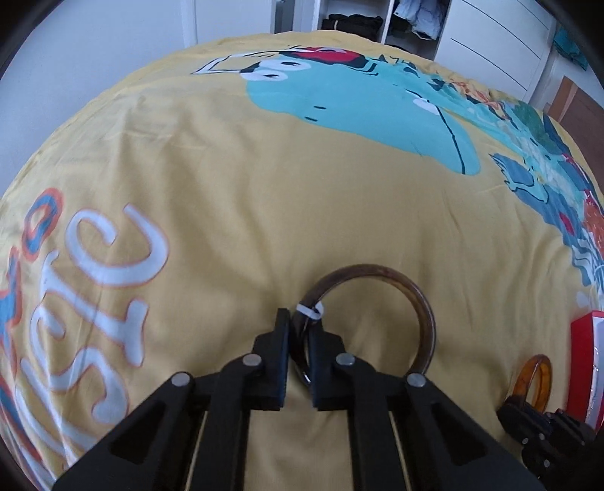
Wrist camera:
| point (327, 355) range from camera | 8.2 centimetres |
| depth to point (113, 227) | 12.3 centimetres |
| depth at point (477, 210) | 15.9 centimetres |
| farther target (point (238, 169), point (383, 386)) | Point (238, 169) |
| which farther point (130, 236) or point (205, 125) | Point (205, 125) |
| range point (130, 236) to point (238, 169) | 9.0 centimetres |
